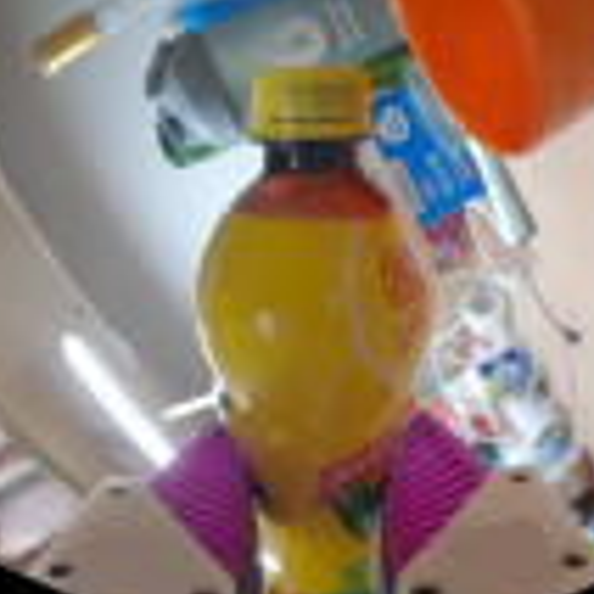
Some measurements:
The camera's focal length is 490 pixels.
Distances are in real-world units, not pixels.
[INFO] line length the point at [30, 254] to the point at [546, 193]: 52.3 cm.
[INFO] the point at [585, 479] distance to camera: 47.7 cm.
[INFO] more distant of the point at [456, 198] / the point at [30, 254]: The point at [30, 254].
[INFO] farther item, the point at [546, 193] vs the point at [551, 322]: The point at [551, 322].
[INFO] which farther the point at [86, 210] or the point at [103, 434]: The point at [86, 210].
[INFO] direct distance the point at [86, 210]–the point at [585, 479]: 73.3 cm.
